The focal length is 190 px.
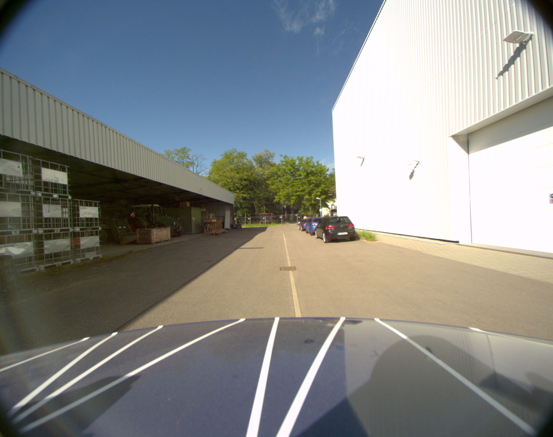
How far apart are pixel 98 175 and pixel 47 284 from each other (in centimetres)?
1216

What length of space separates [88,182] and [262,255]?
16102mm

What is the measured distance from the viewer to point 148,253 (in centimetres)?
990

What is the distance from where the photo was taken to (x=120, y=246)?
1234 cm

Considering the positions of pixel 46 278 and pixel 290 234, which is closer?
pixel 46 278

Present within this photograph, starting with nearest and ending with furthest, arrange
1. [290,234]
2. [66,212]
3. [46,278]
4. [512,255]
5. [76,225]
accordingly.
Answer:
[46,278], [512,255], [76,225], [66,212], [290,234]

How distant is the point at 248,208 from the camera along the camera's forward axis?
43.4 m

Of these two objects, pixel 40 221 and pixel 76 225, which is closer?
pixel 40 221

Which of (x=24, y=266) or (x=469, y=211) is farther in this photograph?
(x=469, y=211)

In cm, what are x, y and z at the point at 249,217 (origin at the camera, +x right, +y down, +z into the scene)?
(-622, -68, 4345)

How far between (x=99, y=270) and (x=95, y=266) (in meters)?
0.77

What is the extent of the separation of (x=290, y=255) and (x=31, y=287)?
8.00 m

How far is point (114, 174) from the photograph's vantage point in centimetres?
1403

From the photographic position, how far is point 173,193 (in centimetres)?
2323

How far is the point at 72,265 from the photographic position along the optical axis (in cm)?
685

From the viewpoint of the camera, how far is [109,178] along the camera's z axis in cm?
1503

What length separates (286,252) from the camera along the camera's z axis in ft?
32.9

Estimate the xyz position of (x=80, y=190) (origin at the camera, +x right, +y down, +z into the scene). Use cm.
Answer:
(-1589, -239, 1563)

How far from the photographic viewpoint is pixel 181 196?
27.2 m

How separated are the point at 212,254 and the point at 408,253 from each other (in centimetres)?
831

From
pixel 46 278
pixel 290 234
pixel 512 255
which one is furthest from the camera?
pixel 290 234

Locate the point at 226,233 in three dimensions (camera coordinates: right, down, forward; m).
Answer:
(-5.79, 1.41, 21.75)

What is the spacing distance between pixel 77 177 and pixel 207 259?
13.6 m
